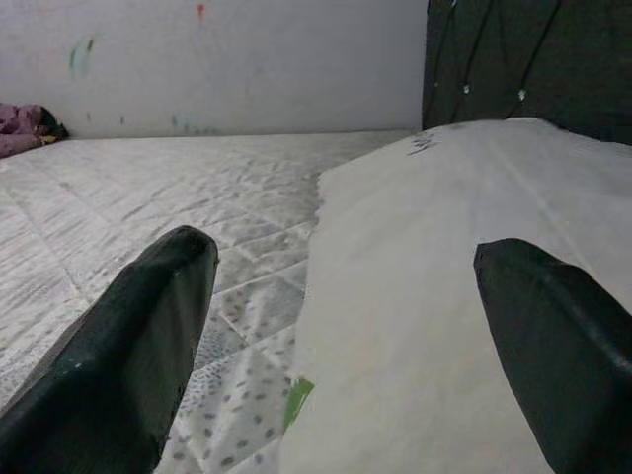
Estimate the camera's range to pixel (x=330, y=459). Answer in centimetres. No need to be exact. 18 cm, roughly.
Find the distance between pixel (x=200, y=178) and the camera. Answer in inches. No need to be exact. The depth is 35 in.
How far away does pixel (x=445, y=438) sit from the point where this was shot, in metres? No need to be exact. Maybe 0.15 m.
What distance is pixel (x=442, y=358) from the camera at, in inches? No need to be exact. Around 7 in.
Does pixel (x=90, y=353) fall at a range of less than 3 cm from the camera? No.
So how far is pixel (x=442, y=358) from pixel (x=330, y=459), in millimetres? Somewhere around 67 mm.
